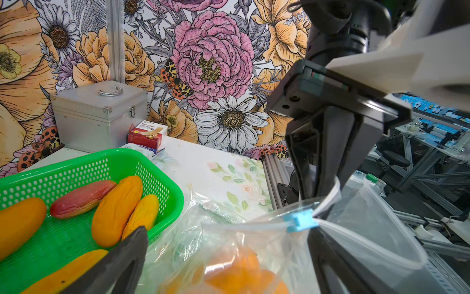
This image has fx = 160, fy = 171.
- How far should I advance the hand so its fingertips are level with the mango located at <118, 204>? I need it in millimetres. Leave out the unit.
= 198
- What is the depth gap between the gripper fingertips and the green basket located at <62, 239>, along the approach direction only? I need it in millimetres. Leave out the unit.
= 147
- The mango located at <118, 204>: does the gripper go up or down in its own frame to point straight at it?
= down
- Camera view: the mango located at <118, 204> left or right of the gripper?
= left
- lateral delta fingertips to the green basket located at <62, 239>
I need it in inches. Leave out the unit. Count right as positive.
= -13.0
